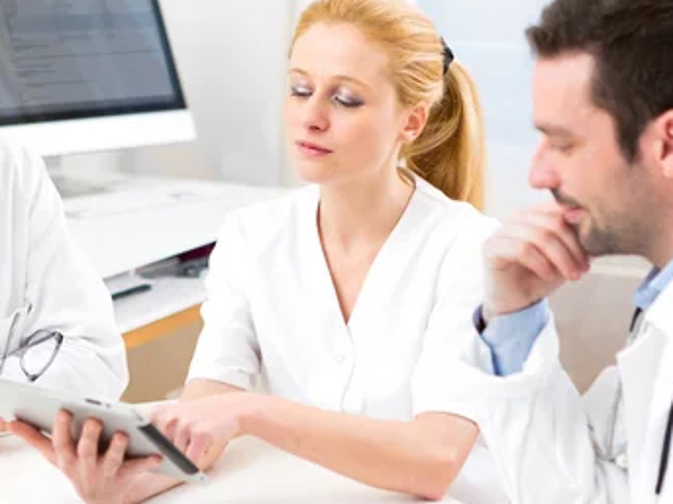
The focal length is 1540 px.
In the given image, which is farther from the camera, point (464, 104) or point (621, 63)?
point (464, 104)

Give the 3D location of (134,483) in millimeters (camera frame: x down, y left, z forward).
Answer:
(247, 216, 1637)

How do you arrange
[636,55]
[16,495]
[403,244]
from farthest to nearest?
[403,244], [16,495], [636,55]

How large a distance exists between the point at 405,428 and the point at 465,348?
0.24m

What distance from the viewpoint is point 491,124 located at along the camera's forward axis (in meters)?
3.63

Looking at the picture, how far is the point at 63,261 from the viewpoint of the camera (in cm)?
219

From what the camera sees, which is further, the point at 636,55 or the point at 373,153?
the point at 373,153

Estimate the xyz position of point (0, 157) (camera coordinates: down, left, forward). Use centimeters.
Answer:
(-13, 48, 218)

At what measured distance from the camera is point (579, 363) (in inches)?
132

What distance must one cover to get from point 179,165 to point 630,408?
272 cm

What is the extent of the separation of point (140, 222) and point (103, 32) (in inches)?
22.1

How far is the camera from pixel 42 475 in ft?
5.62

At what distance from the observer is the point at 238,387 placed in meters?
2.06

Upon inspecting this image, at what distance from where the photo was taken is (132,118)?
3.58 metres

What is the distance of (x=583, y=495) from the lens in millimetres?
1526

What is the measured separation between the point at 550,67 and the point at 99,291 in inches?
39.8

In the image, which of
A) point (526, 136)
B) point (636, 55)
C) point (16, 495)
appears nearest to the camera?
point (636, 55)

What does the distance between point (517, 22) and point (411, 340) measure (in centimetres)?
168

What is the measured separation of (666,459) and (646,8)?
390 millimetres

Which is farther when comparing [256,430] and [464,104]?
[464,104]

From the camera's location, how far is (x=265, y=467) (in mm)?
1778

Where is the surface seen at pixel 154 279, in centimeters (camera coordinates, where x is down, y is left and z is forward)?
(6, 37, 313)

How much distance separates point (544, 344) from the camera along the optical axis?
4.96 ft
